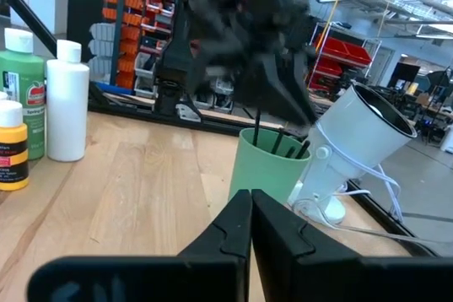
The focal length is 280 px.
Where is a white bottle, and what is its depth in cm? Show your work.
Position in the image: (67, 72)
Opposite edges: (67, 40), (67, 161)
Apparent size = 161 - 40 = 121 px
Physical size ≈ 16.3 cm
Distance = focal length · physical size / apparent size = 280 · 16.3 / 121 = 37.7 cm
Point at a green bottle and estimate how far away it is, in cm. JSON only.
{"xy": [19, 66], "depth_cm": 31.9}
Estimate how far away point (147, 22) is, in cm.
207.2
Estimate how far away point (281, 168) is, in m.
0.292
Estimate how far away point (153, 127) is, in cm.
60.0
